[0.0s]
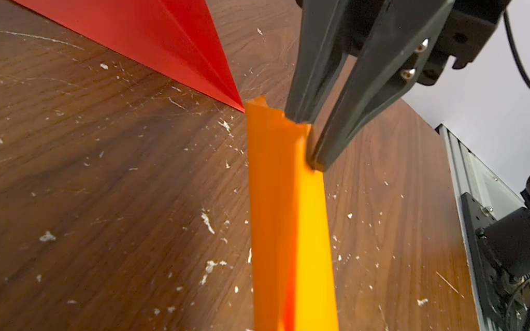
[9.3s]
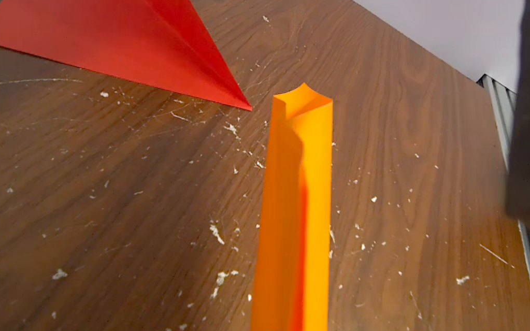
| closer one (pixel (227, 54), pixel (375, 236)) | pixel (375, 236) |
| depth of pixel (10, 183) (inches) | 7 |
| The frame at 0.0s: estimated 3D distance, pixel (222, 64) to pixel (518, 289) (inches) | 15 |
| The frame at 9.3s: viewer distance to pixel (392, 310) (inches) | 9 |
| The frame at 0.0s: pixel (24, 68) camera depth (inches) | 8 |
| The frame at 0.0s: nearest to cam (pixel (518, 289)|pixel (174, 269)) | pixel (174, 269) |
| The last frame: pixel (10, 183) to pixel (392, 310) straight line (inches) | 9 |
